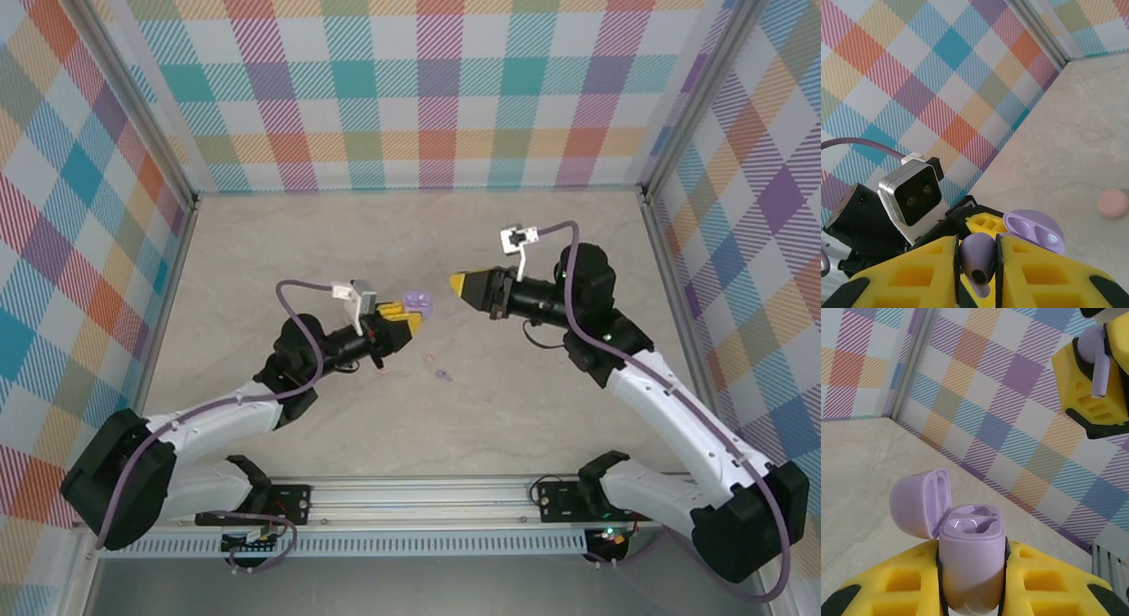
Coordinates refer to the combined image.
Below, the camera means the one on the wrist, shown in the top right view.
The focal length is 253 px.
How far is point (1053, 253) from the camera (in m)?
0.074
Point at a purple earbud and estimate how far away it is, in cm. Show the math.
Position in the image: (978, 253)
Endpoints: (960, 260), (995, 260)
Size in the image = 995 - 960 = 35 px
True size ~ 1.1 cm
Distance from the camera = focal length * true size / size in the image = 253 * 1.1 / 35 = 8.0 cm
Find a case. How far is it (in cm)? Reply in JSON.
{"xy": [1034, 232], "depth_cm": 17.1}
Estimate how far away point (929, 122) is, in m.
0.739
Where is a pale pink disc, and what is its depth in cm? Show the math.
Position in the image: (1112, 203)
Endpoints: (1113, 188), (1113, 218)
Size in the image = 218 - 188 = 30 px
True size ~ 4.9 cm
Distance from the camera = focal length * true size / size in the image = 253 * 4.9 / 30 = 41.3 cm
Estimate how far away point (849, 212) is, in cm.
25.6
